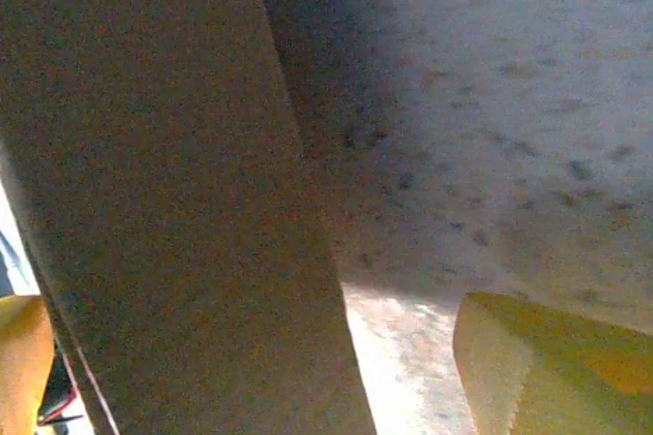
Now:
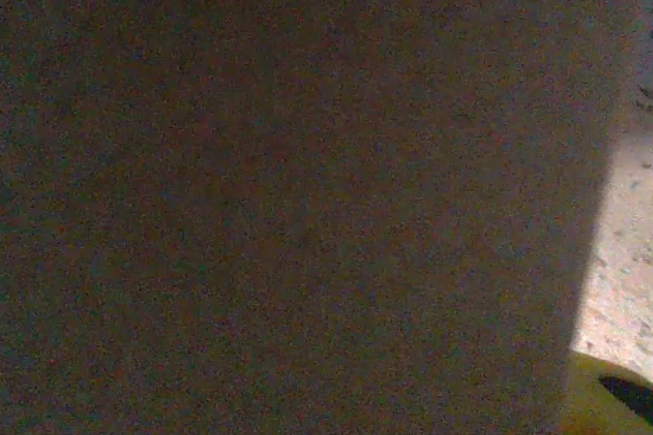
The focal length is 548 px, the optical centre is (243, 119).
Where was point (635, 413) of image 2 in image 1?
on the gripper
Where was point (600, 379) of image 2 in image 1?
on the gripper
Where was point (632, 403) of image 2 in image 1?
on the gripper
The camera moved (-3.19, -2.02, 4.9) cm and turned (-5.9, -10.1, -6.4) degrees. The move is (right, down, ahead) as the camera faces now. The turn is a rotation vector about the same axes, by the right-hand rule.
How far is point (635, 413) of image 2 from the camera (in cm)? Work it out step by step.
In image 1: it moves with the camera, so can't triangulate
Estimated depth ≈ 5.6 cm
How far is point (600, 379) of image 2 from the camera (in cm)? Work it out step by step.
In image 1: it moves with the camera, so can't triangulate
Estimated depth ≈ 6.2 cm
